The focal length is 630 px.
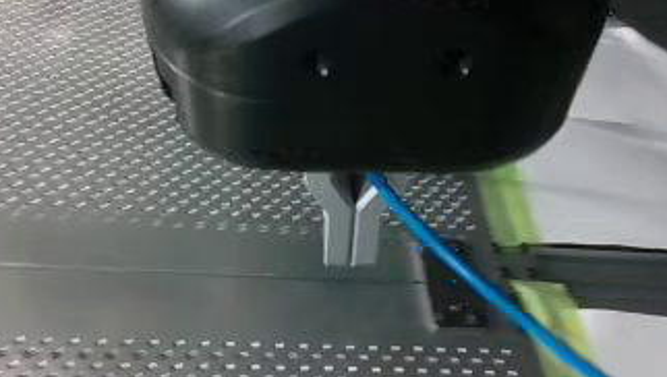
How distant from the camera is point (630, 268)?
650 millimetres

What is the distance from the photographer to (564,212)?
68.6 centimetres

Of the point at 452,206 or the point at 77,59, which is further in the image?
the point at 77,59

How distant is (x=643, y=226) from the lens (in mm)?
694

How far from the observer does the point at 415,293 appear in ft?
1.882

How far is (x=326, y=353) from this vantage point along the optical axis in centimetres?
51.4

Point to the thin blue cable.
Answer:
[481, 291]

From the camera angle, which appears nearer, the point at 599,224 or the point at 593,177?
the point at 599,224

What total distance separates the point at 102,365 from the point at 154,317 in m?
0.055

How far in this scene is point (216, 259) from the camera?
556 mm

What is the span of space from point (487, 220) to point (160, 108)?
0.365m

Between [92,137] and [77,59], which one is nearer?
[92,137]

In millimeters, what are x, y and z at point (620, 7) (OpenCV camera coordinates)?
(435, -275, 995)

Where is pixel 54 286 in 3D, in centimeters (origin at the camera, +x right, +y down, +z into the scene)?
(-22.9, 8.1, 50.7)

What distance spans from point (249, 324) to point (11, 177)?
0.267m

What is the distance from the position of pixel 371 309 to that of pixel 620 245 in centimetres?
29.2

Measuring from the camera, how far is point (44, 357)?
1.525 ft

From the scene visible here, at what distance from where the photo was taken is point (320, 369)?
503mm
